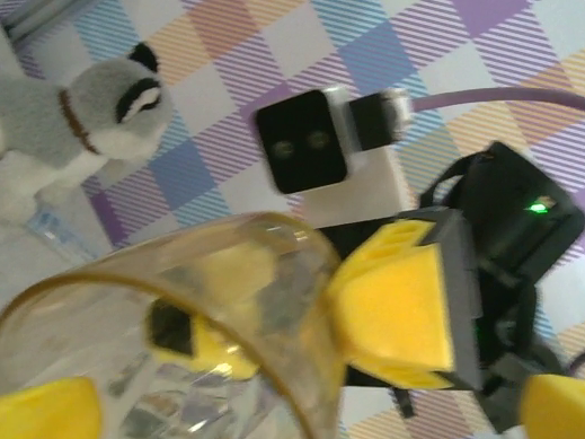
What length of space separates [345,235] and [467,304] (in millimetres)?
66

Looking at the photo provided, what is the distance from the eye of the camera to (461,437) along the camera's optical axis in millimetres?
650

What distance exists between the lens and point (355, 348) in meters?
0.106

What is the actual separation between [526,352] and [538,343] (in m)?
0.011

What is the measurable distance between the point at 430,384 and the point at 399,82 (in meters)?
0.599

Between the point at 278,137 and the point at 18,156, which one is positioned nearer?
the point at 278,137

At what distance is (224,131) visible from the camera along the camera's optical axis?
2.324ft

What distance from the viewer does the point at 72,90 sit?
18.83 inches

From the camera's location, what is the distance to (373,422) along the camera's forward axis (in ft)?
2.209

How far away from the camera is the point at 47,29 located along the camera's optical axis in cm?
74.6

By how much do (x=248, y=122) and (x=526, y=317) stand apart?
54.1 centimetres

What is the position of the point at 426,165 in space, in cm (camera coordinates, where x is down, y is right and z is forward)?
(-8.1, 20.0, 65.6)

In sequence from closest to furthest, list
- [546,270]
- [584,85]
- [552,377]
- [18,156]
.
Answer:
[552,377] → [546,270] → [18,156] → [584,85]

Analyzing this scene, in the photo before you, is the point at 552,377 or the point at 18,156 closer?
the point at 552,377

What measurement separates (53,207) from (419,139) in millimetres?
510

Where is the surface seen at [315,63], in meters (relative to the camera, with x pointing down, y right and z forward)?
(-0.236, 0.035, 0.678)

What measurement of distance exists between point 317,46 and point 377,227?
1.862 feet

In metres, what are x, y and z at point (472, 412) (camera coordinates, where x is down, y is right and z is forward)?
(0.290, 0.271, 0.644)

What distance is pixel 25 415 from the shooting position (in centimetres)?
7.3

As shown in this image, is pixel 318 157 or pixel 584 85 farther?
pixel 584 85

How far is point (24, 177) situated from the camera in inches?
18.86

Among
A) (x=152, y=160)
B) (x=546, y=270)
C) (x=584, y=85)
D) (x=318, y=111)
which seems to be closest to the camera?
(x=318, y=111)

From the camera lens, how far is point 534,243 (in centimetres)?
22.9
